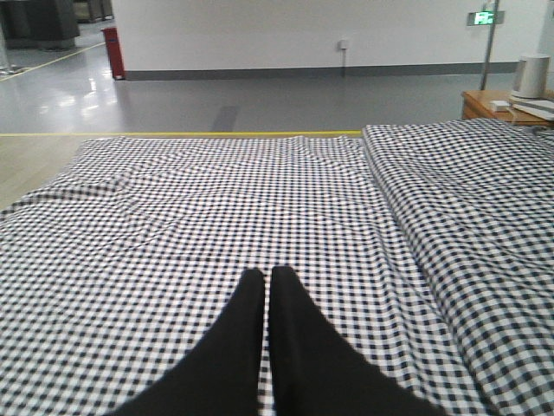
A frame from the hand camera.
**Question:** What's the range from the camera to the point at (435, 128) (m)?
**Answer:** The camera is 1.341m from the point at (435, 128).

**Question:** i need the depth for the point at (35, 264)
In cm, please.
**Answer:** I'd say 90.4cm.

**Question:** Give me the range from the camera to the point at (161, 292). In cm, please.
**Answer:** Approximately 80.3cm.

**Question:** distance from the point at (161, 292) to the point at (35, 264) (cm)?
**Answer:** Roughly 30.8cm.

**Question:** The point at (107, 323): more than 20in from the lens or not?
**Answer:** yes

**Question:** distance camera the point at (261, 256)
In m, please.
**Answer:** I'd estimate 0.903m.

